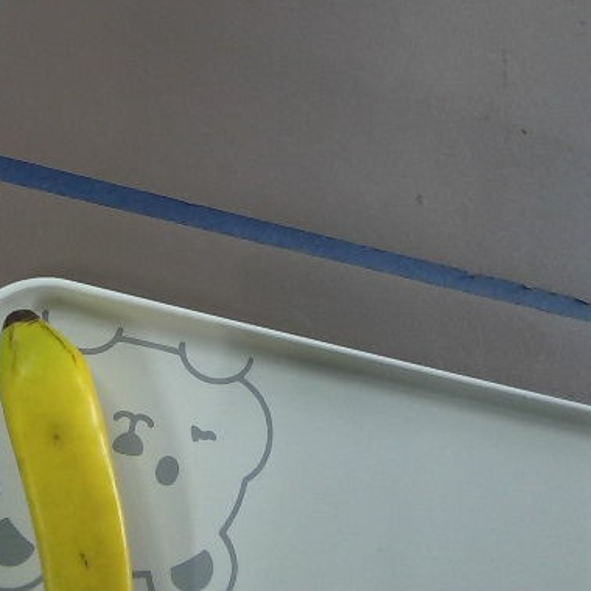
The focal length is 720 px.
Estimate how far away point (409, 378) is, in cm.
30.8
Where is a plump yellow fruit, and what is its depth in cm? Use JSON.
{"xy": [55, 420], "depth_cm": 23.2}
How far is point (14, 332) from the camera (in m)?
0.24
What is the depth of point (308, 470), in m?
0.29
